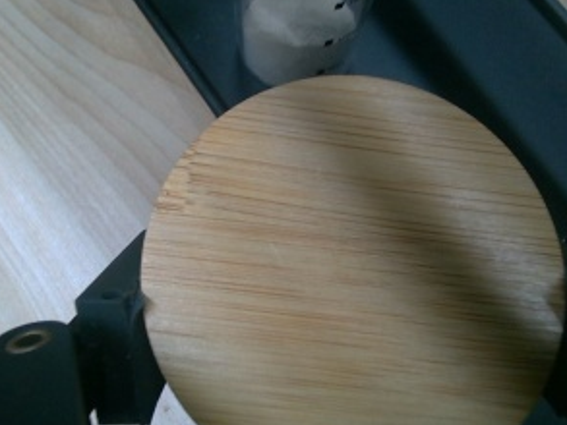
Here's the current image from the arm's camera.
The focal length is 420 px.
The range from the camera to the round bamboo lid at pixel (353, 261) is 60 millimeters.
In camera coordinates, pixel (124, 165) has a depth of 214 millimeters.
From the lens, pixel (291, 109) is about 63 millimeters away.
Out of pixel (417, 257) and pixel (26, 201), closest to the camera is pixel (417, 257).
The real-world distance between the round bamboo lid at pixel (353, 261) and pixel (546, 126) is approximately 212 millimeters.
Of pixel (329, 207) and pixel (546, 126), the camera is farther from pixel (546, 126).
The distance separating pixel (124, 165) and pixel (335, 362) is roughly 184 millimeters.
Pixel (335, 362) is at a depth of 58 millimeters.
